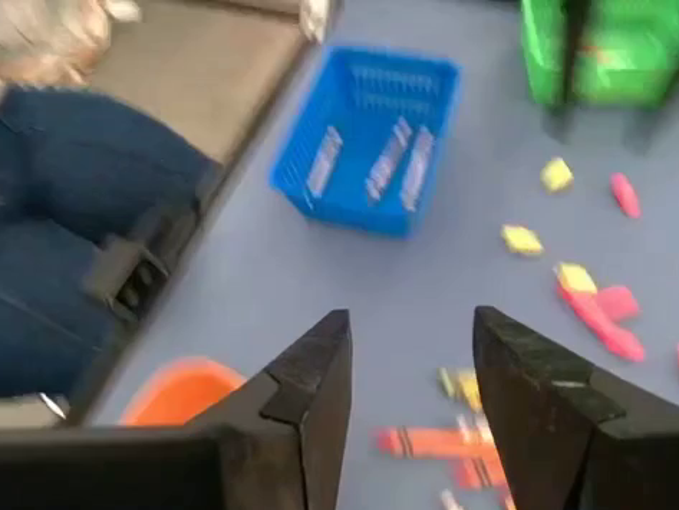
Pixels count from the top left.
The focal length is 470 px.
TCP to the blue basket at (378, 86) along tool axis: 13.5 in.
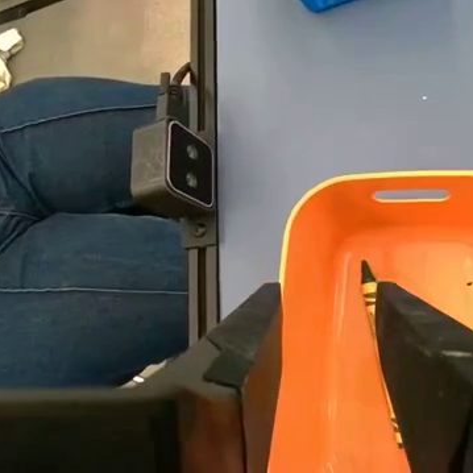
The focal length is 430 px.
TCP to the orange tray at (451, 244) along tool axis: 4.3 in.
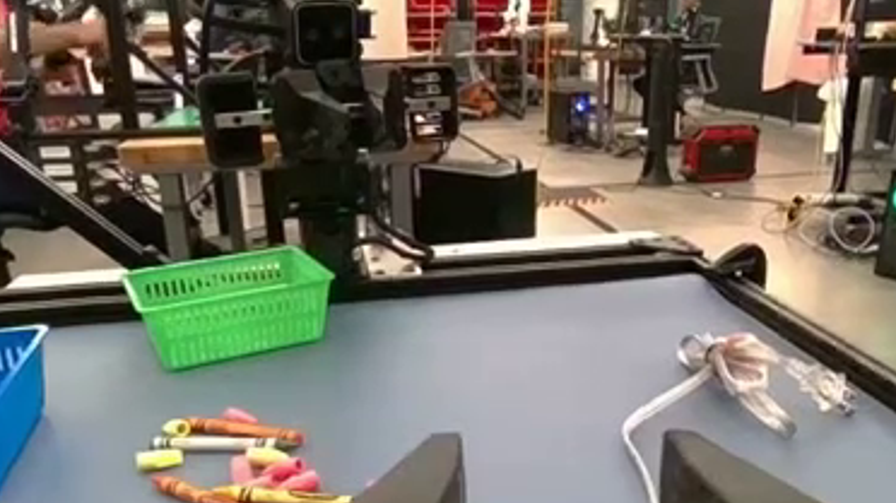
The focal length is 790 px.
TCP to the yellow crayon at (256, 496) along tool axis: 10.7 in.
